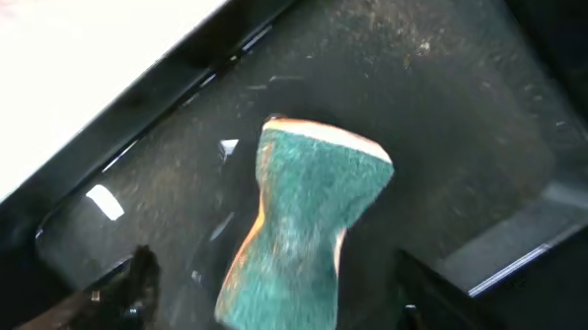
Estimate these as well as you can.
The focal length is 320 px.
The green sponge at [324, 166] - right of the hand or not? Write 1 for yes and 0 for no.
1

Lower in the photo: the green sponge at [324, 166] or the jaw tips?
the jaw tips

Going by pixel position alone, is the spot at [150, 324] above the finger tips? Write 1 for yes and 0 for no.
0

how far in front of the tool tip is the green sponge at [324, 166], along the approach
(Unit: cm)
3.7 centimeters

